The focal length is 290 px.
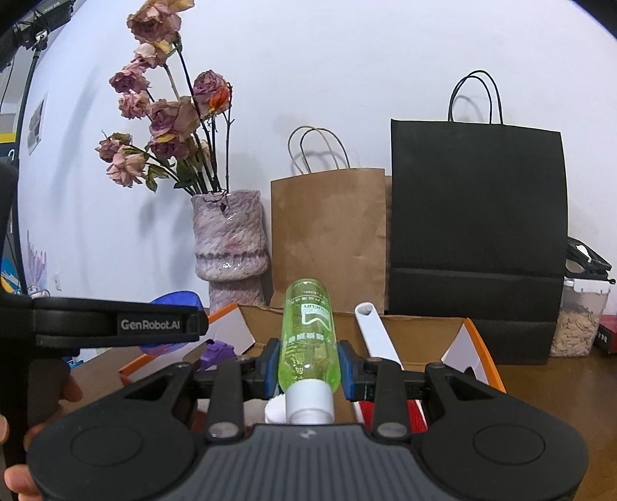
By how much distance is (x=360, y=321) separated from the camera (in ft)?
1.097

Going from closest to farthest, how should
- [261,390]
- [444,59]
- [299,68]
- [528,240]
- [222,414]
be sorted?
[222,414], [261,390], [528,240], [444,59], [299,68]

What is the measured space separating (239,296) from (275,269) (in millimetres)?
79

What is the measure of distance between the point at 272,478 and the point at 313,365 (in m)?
0.080

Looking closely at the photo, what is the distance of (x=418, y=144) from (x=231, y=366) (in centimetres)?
35.3

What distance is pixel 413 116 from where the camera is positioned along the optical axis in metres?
0.402

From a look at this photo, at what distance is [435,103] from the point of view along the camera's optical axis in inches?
14.97

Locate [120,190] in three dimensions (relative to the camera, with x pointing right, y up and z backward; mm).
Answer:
(-576, 269, -705)

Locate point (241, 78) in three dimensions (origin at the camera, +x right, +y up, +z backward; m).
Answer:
(-0.147, 0.427, -0.490)

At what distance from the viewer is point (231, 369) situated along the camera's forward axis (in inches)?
3.49

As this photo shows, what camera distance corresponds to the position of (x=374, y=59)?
1.287 feet

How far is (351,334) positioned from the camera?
0.379 meters

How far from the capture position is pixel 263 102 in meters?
0.488

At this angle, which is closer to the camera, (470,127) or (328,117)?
(470,127)

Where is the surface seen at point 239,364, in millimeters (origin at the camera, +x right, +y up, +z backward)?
(-24, -30, -95)

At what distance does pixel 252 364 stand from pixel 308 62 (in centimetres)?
55.8

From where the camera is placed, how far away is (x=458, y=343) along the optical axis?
1.039ft

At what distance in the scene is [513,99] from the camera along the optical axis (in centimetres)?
32.3

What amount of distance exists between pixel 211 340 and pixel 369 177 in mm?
322

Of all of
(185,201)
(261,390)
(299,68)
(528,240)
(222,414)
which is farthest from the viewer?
(185,201)

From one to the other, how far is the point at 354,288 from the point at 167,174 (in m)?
0.381

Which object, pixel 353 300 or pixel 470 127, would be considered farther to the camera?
pixel 353 300
